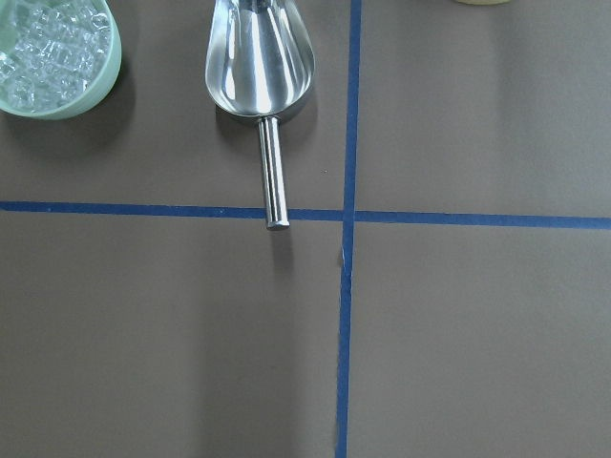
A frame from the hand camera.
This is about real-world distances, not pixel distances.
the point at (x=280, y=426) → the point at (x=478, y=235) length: 24.6 centimeters
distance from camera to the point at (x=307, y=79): 38.3 centimeters
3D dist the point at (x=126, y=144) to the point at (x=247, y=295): 18.8 centimeters
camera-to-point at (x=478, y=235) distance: 39.7 centimeters
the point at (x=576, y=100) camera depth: 40.2 centimeters
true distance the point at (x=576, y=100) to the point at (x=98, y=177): 45.2 centimeters
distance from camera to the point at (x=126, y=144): 42.7 centimeters
